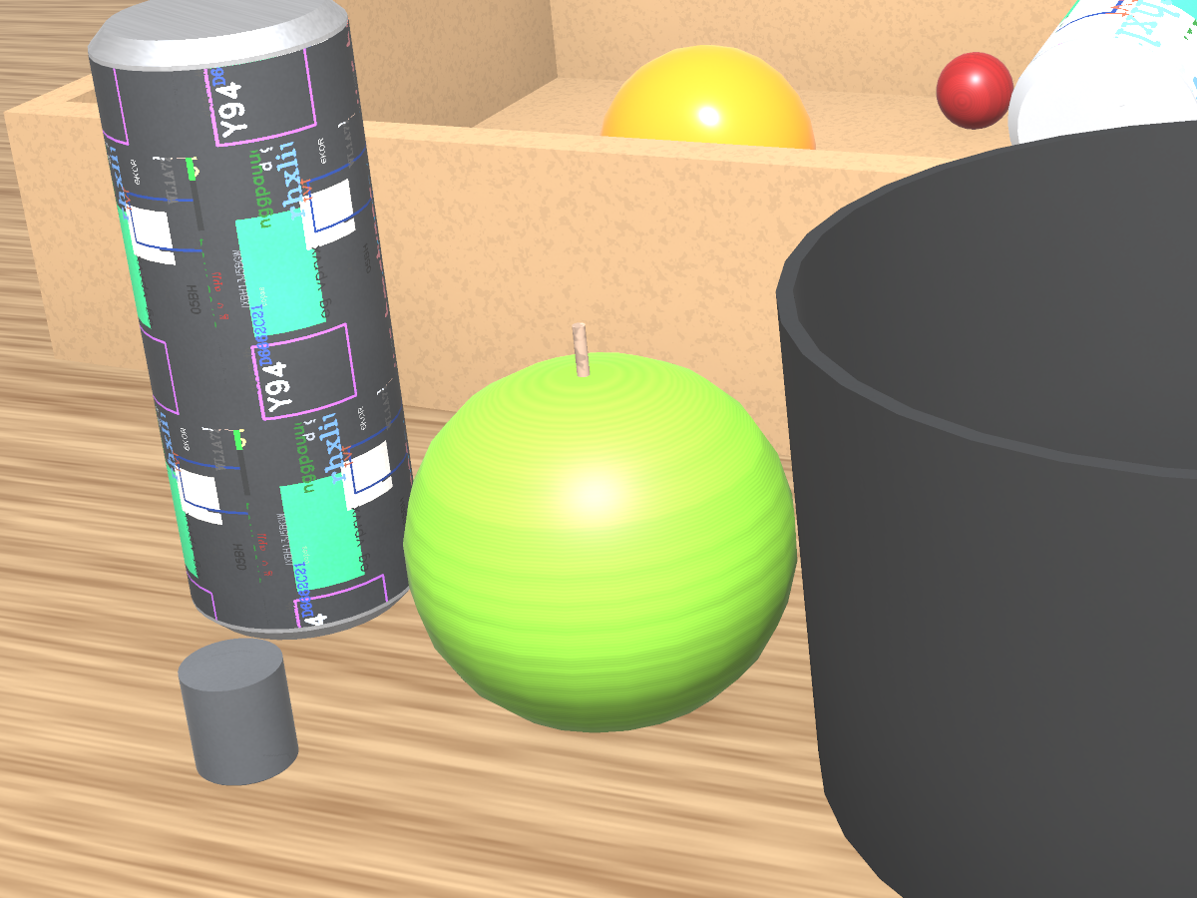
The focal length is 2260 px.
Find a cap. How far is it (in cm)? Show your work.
Pixel: (238, 711)
Opposite edges: (225, 640), (252, 784)
Size in the image = √((252 - 225)² + (784 - 640)²) = 147 px
Physical size ≈ 2.9 cm
Distance from the camera = focal length · physical size / size in the image = 2260 · 2.9 / 147 = 44.6 cm
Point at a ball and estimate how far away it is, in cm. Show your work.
Pixel: (975, 90)
Opposite edges: (964, 128), (984, 52)
Size in the image = √((984 - 964)² + (128 - 52)²) = 79 px
Physical size ≈ 2.6 cm
Distance from the camera = focal length · physical size / size in the image = 2260 · 2.6 / 79 = 74.4 cm
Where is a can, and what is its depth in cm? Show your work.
Pixel: (260, 305)
Opposite edges: (141, 331), (387, 297)
Size in the image = √((387 - 141)² + (331 - 297)²) = 248 px
Physical size ≈ 5.2 cm
Distance from the camera = focal length · physical size / size in the image = 2260 · 5.2 / 248 = 47.4 cm
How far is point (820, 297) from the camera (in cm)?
42.0
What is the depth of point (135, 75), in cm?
44.1
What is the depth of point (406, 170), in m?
0.575
